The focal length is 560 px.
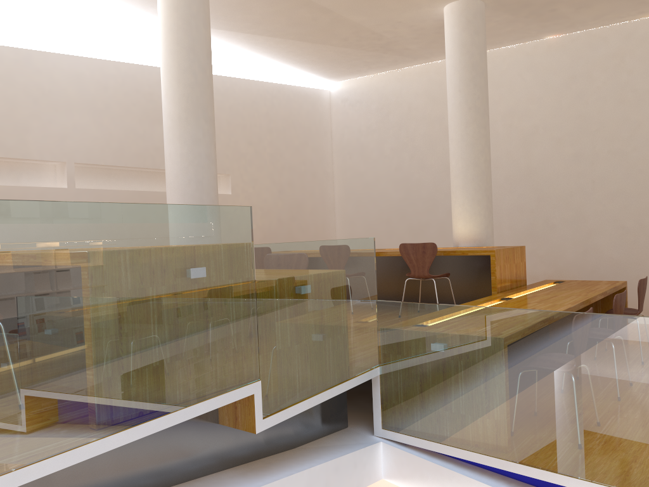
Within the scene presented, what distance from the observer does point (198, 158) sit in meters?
4.59

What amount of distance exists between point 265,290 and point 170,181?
2.43 m

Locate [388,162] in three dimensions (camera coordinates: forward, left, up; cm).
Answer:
(847, -96, 123)

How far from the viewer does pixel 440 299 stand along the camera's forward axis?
6023 millimetres

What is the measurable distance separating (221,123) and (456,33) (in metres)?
3.11

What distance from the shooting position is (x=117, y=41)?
20.5 feet

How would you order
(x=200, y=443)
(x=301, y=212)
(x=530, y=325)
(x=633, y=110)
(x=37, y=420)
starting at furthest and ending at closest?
(x=301, y=212)
(x=633, y=110)
(x=530, y=325)
(x=200, y=443)
(x=37, y=420)

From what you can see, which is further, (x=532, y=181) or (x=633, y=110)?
(x=532, y=181)

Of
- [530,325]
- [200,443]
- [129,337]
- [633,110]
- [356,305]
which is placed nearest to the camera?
[129,337]

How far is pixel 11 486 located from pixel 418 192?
7.10 m

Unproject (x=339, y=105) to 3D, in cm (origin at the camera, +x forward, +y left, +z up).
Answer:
(899, -24, 220)

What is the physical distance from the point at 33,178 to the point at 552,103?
5.99m

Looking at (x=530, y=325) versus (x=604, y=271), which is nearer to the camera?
(x=530, y=325)

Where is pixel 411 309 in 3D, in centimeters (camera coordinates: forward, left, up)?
(318, -49, -37)

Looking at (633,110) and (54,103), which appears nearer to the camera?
(54,103)

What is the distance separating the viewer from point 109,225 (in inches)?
73.6

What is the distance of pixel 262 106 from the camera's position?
7.87 m

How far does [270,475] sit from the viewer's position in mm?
2566

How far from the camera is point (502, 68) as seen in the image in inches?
288

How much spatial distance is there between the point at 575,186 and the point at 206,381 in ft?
19.5

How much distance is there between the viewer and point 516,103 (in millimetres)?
7239

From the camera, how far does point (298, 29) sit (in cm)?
657

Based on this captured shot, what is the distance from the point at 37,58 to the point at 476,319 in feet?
16.1
